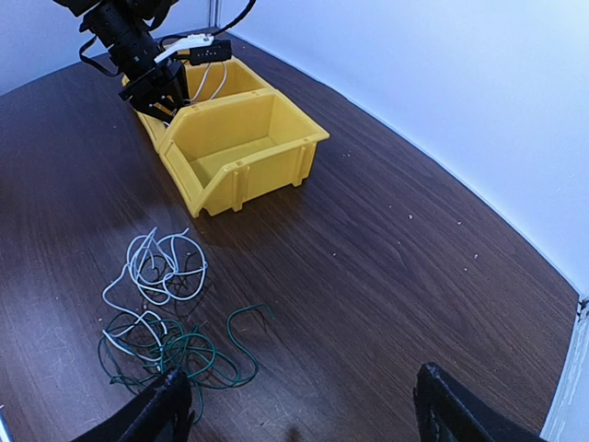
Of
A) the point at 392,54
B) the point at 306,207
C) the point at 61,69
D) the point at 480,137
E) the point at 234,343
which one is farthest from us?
the point at 61,69

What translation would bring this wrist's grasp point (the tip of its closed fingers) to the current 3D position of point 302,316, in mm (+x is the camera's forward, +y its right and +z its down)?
(210, 1, 42)

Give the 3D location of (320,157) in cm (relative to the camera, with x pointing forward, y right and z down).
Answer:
(46.2, 3.2, -9.3)

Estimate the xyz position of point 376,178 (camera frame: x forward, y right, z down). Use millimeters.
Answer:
(455, 116, -61)

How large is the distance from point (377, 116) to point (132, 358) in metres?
0.581

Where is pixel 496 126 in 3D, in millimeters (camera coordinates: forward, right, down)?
(430, 326, -153)

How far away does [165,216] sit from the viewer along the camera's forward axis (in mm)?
347

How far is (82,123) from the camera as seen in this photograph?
427mm

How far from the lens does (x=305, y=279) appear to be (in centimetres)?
33.0

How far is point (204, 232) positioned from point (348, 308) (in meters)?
0.179

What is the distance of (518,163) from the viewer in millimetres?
425

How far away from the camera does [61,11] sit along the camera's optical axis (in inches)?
18.75

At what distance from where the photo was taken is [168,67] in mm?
331

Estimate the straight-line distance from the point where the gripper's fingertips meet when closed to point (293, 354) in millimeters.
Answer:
198

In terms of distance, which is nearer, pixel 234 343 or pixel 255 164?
pixel 234 343

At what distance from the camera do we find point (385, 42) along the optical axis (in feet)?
1.658

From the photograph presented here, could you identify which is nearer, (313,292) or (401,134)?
(313,292)

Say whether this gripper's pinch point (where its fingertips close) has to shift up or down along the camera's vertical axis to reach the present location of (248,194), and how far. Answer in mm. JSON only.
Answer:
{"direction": "up", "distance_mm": 84}

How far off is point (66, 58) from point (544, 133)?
101.4cm

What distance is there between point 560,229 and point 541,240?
1.78 inches

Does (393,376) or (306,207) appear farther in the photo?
(306,207)

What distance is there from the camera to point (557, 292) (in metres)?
0.379

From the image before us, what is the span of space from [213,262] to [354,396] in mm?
197

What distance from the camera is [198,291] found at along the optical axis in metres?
0.298

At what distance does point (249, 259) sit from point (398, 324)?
0.575 feet

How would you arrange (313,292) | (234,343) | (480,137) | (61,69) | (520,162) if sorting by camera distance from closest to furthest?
(234,343) < (313,292) < (520,162) < (480,137) < (61,69)

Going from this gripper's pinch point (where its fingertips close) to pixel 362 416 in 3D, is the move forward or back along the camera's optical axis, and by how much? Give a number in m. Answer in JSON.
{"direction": "forward", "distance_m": 0.153}
